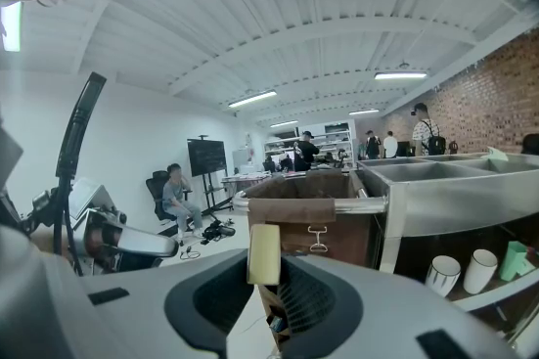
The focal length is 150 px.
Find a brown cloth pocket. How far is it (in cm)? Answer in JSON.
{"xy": [306, 210], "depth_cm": 22.8}
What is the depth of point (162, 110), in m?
2.63
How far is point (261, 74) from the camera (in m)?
2.82
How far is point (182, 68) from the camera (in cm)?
211.5
